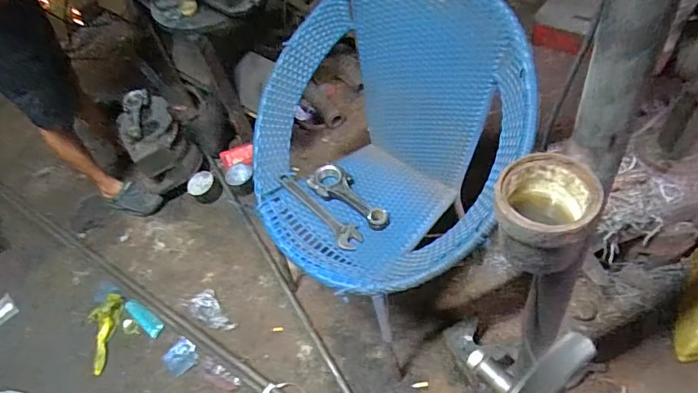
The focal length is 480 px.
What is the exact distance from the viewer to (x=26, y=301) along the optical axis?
183.9cm

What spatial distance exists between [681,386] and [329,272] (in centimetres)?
98.3

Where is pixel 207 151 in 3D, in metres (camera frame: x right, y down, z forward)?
(-0.658, -0.209, 2.219)

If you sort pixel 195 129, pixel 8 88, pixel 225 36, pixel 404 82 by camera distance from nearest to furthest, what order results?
pixel 404 82, pixel 8 88, pixel 225 36, pixel 195 129

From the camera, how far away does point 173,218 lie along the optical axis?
196.7 centimetres

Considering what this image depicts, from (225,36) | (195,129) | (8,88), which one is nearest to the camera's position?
(8,88)

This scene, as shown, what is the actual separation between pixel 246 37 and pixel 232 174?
1.784 ft

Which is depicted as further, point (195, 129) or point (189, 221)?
point (195, 129)

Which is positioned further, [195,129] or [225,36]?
[195,129]

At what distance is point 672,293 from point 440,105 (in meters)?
0.849

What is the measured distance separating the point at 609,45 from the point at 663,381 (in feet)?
3.005

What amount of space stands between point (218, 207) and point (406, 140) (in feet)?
3.154

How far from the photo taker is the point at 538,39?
138.8 cm

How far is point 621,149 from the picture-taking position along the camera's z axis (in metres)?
1.348

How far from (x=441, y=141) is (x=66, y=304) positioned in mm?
1534

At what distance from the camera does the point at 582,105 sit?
138.7 centimetres

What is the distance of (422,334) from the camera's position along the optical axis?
1528mm

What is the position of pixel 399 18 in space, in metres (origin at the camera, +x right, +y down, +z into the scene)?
(0.125, -0.441, 1.179)

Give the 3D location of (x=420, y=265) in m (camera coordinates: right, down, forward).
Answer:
(0.151, 0.146, 1.005)

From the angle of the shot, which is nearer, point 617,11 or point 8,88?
point 617,11

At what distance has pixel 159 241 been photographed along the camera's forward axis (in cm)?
192.6

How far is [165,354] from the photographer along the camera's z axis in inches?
61.94

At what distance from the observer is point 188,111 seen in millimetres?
2294
